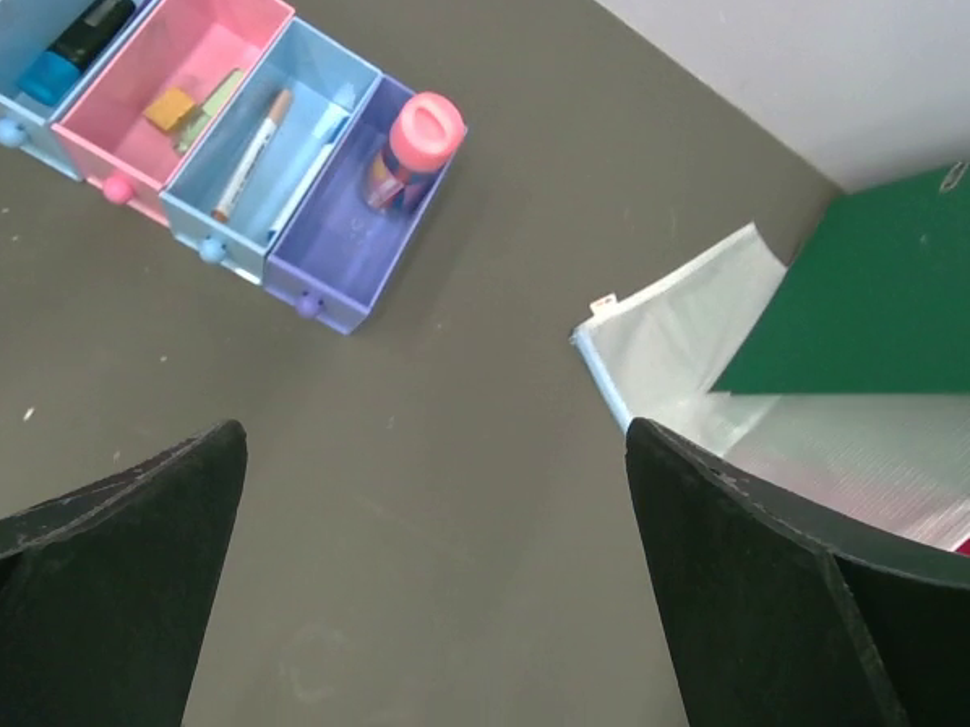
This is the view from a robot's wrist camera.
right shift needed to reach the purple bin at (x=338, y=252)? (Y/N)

N

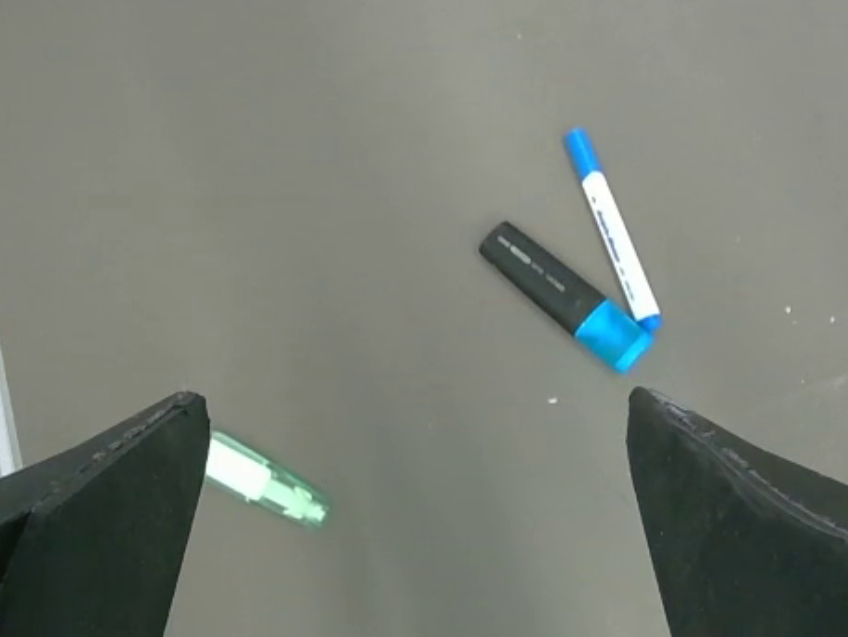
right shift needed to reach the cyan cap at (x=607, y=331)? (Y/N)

Y

